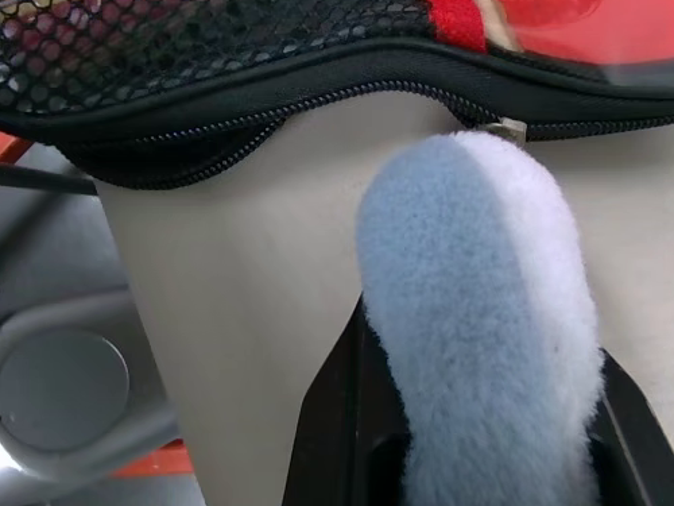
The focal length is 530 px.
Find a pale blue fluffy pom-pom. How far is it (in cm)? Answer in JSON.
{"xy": [484, 346], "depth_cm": 6.0}
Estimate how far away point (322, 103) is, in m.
0.127
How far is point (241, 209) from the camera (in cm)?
13.3
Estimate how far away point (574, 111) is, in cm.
12.3
